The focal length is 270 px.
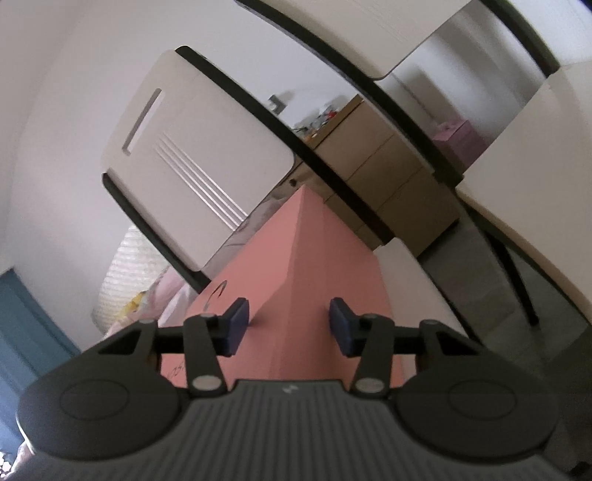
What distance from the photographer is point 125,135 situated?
454mm

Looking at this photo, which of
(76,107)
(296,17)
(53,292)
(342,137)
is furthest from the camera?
(53,292)

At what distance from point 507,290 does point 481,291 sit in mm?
86

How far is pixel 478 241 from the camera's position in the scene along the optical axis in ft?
2.426

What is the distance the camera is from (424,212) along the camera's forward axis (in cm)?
85.6

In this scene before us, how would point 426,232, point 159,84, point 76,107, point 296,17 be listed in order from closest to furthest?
point 296,17 → point 159,84 → point 426,232 → point 76,107

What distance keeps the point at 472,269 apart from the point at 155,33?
5.971 feet

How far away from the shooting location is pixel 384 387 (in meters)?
0.055

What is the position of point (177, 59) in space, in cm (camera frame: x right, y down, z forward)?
(-19.5, -31.7, 38.5)

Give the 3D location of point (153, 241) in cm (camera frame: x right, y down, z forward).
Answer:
(-26.3, 0.6, 49.9)

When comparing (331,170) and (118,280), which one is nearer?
(331,170)

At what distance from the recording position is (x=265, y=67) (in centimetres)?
111.6

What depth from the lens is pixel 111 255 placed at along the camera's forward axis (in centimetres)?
161.4

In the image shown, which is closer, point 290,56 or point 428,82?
point 428,82

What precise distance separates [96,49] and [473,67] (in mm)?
1983

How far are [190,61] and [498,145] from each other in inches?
19.71

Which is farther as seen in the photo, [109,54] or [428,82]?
[109,54]

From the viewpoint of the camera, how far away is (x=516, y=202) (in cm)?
20.1

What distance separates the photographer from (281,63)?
1.101m

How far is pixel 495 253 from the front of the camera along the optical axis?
0.373 metres

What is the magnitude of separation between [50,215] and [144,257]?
1.134 metres

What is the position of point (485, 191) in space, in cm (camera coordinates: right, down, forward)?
(23.3, -5.5, 26.1)

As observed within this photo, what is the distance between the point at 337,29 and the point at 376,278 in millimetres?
356
